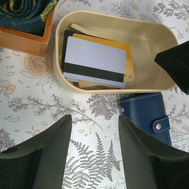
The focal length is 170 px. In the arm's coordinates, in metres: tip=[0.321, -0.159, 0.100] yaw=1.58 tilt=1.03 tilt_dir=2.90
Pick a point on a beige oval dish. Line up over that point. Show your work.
Beige oval dish: at (162, 37)
Spot straight below the gripper: (70, 116)
Offset right in the image ≈ 0.137 m
Offset up in the image ≈ 0.124 m
Image right, in the arm's axes = (cos(yaw), sin(yaw)) = (cos(1.58), sin(1.58)) = (-0.009, 1.000)
Image up, in the arm's axes = (-sin(yaw), cos(yaw)) = (-1.000, -0.009)
Move = offset right × image right + offset up × image up = 0.137 × (-0.009, 1.000) + 0.124 × (-1.000, -0.009) = (-0.125, 0.136) m
Target = tip + move = (0.321, -0.159) + (-0.125, 0.136) = (0.196, -0.023) m
Length of the move = √((-0.125)² + 0.136²) = 0.185 m
Already lined up (within 0.02 m)? 0.185 ≥ 0.02, so no
